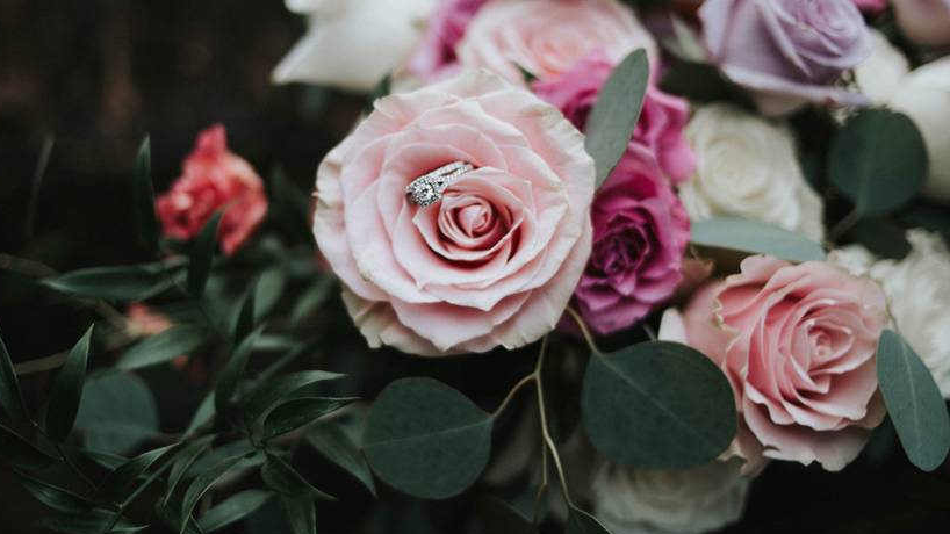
### Estimate how far the green leaf at 657,406 lies from the pink rose at 470,226 in the physical scene. A rough figure will do.
0.08m

### the green leaf at 657,406 broader than 0.02m
Write 1 for yes and 0 for no.
1

### How wide does the hand have to open to take the small pink flower at 794,358? A rough figure will do.
0.07m

### width of the pink rose at 470,226? A rough figure will do.
0.08m

### In terms of distance to the camera, which is greater: the white rose at 357,11 or the lavender rose at 784,33?
the white rose

